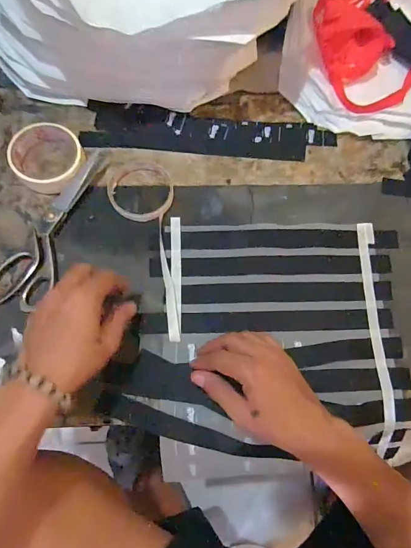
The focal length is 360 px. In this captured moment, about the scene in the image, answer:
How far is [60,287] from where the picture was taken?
34.8cm

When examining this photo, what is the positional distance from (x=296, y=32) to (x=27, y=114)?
15.40 inches

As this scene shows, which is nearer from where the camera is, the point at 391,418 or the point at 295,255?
the point at 391,418

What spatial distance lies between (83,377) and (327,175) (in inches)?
15.75

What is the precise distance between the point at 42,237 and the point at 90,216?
0.063 metres

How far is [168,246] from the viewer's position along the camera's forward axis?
467 mm

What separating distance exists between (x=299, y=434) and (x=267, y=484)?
1.536 feet

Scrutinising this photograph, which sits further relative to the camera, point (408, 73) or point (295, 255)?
point (408, 73)

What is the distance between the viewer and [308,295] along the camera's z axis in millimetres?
460

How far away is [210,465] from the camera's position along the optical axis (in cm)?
71.2

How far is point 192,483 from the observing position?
2.291 ft

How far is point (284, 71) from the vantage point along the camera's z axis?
549 millimetres

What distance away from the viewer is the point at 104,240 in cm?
47.2

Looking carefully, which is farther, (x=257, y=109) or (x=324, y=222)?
(x=257, y=109)

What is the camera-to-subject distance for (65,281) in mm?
355

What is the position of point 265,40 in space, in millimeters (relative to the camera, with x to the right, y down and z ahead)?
(89, -334, 558)

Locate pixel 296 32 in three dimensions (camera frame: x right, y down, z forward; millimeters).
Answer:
(131, -336, 541)

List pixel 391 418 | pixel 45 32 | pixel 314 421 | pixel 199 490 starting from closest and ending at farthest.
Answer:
pixel 314 421
pixel 391 418
pixel 45 32
pixel 199 490

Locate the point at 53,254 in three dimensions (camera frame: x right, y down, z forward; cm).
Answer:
(-18.6, -2.1, 46.5)

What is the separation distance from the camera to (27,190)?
1.647 ft

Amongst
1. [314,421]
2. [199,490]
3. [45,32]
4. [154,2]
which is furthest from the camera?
[199,490]

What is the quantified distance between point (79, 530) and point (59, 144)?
0.474 metres

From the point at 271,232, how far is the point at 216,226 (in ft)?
0.236
